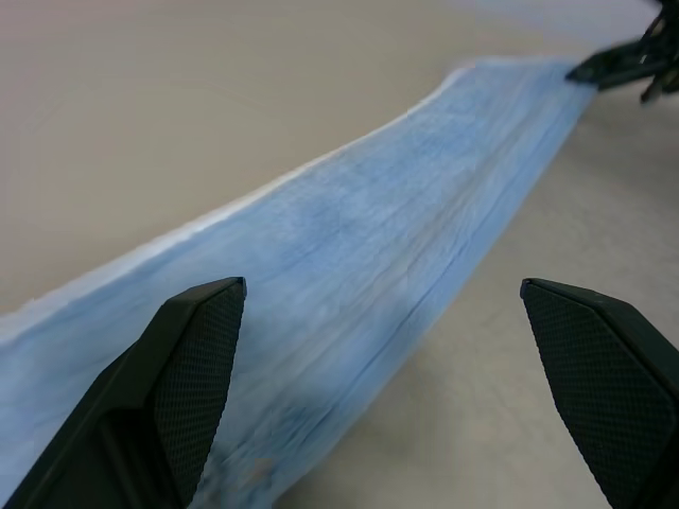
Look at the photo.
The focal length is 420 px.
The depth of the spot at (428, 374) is 0.155 metres.
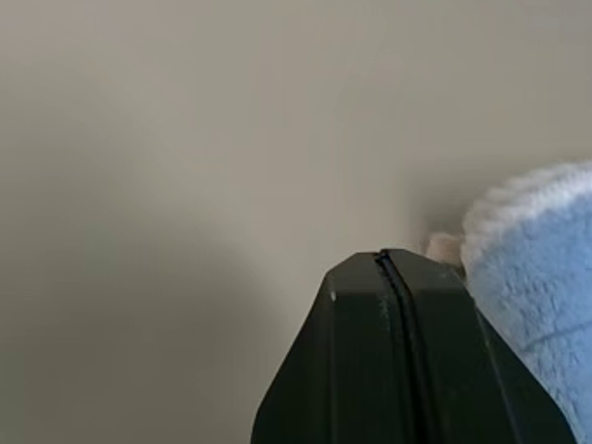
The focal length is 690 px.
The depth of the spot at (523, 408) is 0.064 metres.
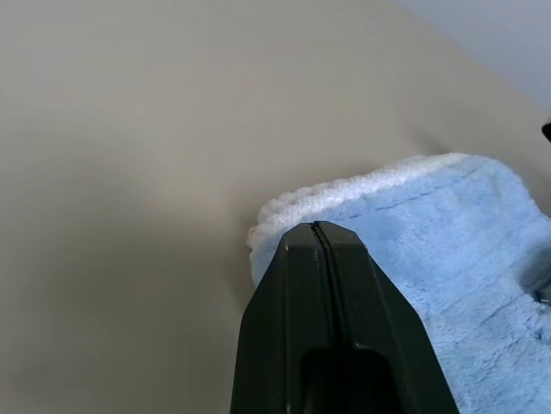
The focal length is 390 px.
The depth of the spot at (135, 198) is 0.156 metres.
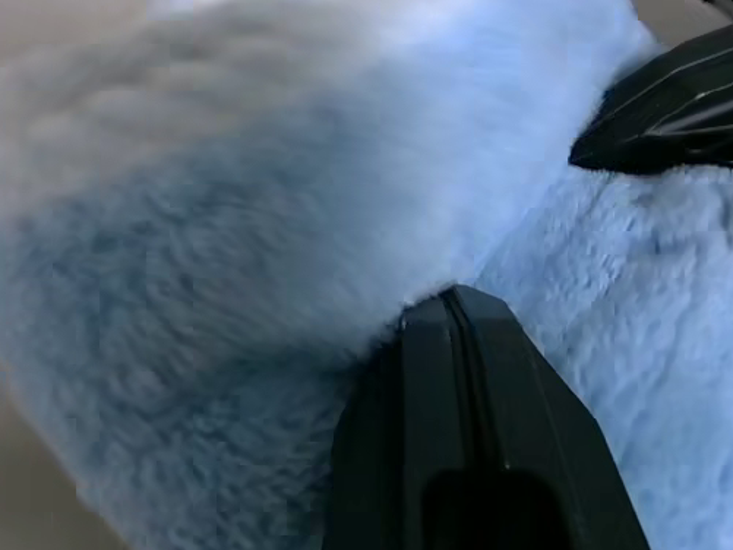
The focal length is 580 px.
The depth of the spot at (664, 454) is 0.083 metres.
